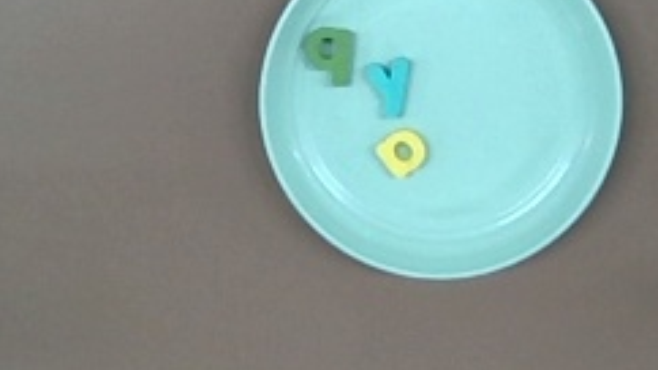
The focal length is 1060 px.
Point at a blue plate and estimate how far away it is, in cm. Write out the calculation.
Position in the image: (447, 189)
Endpoints: (259, 102), (621, 102)
Span in pixels = 621 - 259 = 362 px
True span ~ 19.8 cm
Depth = focal length * true span / span in pixels = 1060 * 19.8 / 362 = 58.0 cm
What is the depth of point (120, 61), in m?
0.620
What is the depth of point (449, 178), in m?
0.610
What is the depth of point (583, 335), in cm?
62.6
